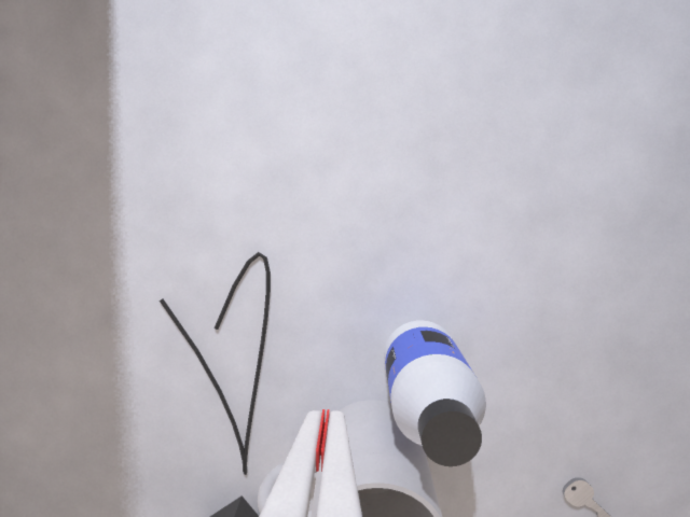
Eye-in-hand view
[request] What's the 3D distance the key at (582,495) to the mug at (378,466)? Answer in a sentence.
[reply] From the key at (582,495) to the mug at (378,466) it is 19.3 cm.
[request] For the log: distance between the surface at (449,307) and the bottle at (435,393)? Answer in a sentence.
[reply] The direct distance between the surface at (449,307) and the bottle at (435,393) works out to 9.8 cm.
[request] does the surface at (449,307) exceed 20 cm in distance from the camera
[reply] Yep.
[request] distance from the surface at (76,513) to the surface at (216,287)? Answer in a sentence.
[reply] A straight line from the surface at (76,513) to the surface at (216,287) would be 22.4 cm long.
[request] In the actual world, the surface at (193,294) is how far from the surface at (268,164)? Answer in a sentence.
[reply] distance from the surface at (193,294) to the surface at (268,164) is roughly 11.0 cm
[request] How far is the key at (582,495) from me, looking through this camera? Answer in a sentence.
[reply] The estimated depth of the key at (582,495) from the camera is 34.0 cm.
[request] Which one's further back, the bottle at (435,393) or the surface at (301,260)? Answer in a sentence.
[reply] Measured from the camera, the farther of the bottle at (435,393) and the surface at (301,260) is the surface at (301,260).
